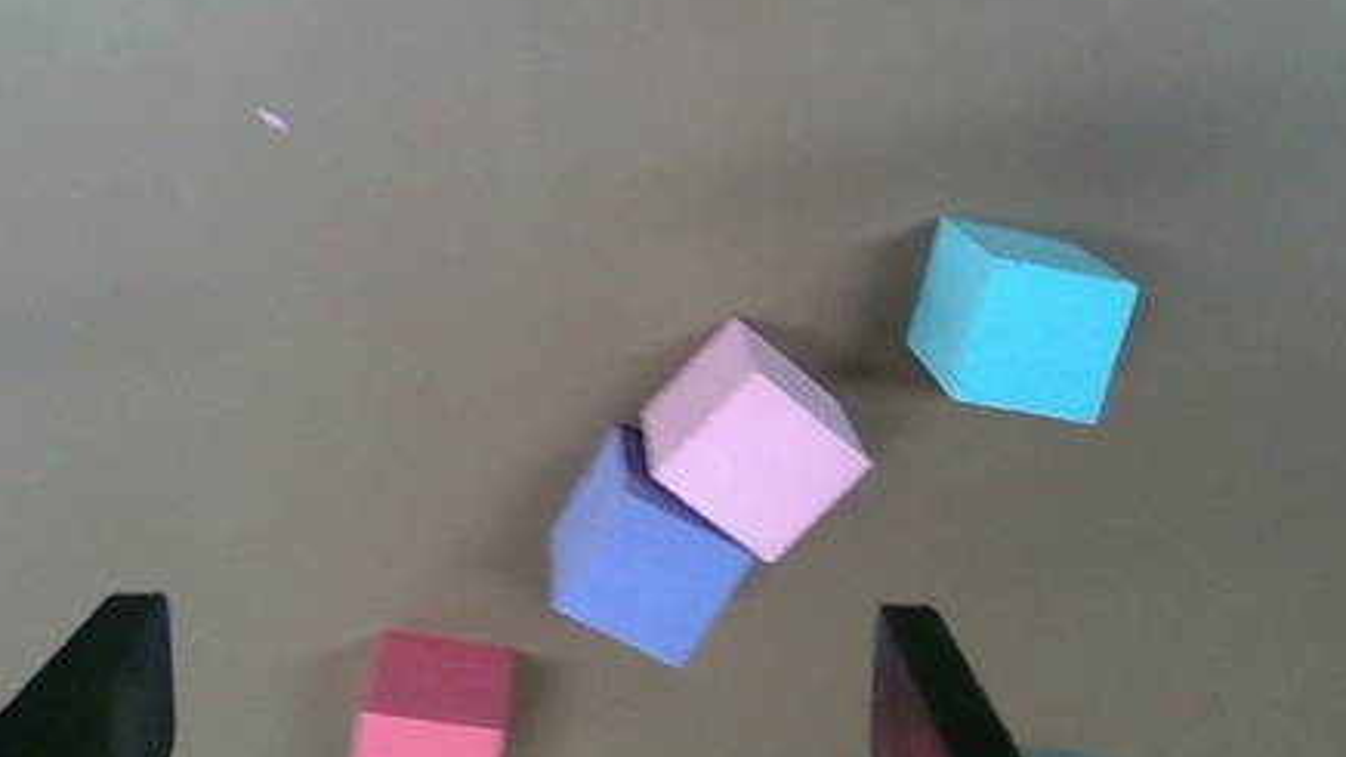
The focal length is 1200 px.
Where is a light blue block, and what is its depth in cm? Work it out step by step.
Pixel: (1017, 319)
Endpoints: (922, 295), (1118, 351)
Apparent size = √((1118 - 922)² + (351 - 295)²) = 204 px
Physical size ≈ 7.8 cm
Distance from the camera = focal length × physical size / apparent size = 1200 × 7.8 / 204 = 45.9 cm
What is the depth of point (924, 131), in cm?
49.7
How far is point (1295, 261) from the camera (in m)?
0.516
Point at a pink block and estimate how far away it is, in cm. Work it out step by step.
Pixel: (751, 443)
Endpoints: (677, 377), (822, 511)
Apparent size = √((822 - 677)² + (511 - 377)²) = 197 px
Physical size ≈ 8.0 cm
Distance from the camera = focal length × physical size / apparent size = 1200 × 8.0 / 197 = 48.7 cm
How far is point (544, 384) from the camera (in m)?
0.522
